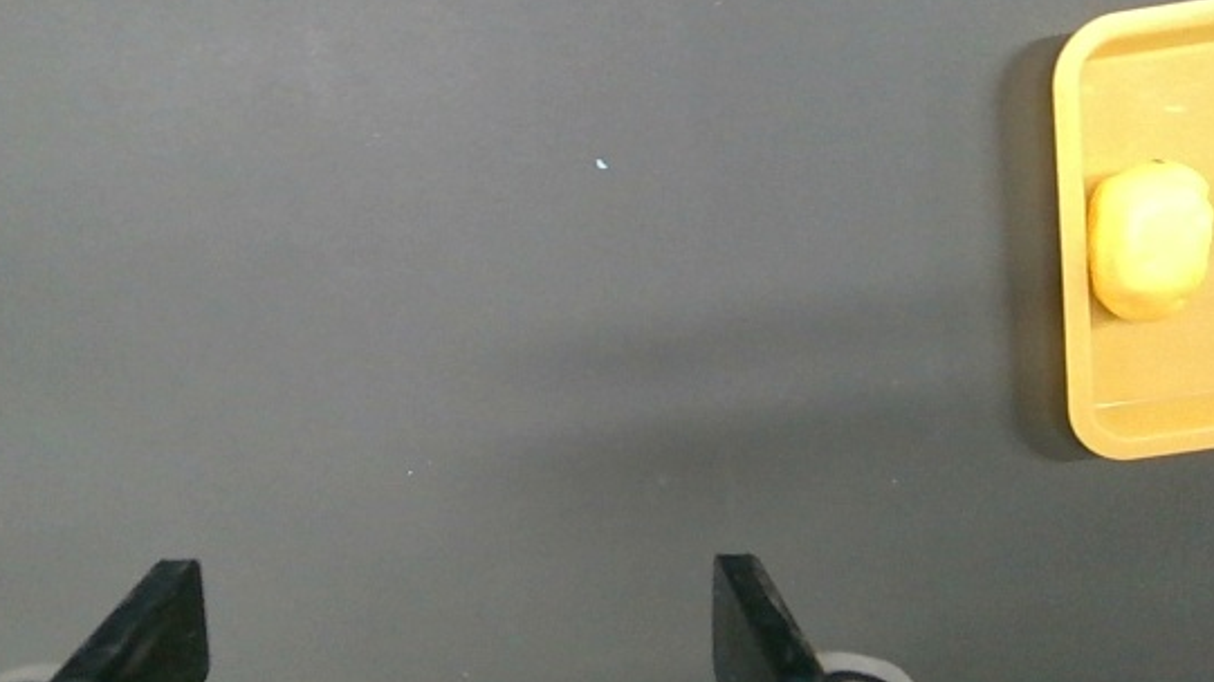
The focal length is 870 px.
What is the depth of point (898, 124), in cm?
51.2
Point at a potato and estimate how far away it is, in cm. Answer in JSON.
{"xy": [1150, 238], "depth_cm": 47.7}
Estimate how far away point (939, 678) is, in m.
0.570
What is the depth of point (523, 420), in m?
0.541
